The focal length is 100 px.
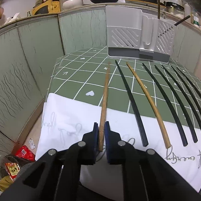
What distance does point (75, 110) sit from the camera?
14.7cm

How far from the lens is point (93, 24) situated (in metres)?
0.58

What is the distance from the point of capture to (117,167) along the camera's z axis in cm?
8.7

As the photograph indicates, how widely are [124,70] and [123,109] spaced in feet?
0.40

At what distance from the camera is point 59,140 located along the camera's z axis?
0.378 feet

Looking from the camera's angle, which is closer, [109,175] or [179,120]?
[109,175]

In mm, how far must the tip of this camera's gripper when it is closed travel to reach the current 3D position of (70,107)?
60

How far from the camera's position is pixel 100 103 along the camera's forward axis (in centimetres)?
15.5

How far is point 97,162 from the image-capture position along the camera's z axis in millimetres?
93

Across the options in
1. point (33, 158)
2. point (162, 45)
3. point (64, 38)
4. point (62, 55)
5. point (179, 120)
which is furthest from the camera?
point (62, 55)

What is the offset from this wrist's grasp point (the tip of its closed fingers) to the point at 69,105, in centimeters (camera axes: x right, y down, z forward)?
(-5.3, -3.0, 2.5)

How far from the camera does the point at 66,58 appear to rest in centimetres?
29.7

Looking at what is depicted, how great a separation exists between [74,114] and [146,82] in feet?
0.53

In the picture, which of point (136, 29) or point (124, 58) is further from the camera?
point (124, 58)

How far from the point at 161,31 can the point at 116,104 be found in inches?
11.12

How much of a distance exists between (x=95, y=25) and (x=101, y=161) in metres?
0.83

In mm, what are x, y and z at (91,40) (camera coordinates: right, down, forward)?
(-77, -511, 696)

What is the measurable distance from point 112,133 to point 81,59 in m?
0.27

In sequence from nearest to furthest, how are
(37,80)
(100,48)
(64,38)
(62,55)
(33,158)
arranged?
1. (100,48)
2. (33,158)
3. (37,80)
4. (64,38)
5. (62,55)

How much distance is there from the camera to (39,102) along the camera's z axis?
26.13 inches

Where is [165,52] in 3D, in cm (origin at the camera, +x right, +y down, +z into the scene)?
(22.6, -16.9, 24.6)

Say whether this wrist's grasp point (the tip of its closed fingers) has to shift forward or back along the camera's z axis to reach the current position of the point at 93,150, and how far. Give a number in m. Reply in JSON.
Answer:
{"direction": "back", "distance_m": 0.058}

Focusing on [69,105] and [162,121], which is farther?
[69,105]

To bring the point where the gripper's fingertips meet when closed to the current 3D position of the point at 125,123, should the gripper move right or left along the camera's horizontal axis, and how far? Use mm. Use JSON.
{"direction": "right", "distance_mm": 35}

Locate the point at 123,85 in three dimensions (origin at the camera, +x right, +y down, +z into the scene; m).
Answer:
(0.046, -0.030, 0.185)

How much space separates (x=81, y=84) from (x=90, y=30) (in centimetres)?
69.8

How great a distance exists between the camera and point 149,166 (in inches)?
1.86
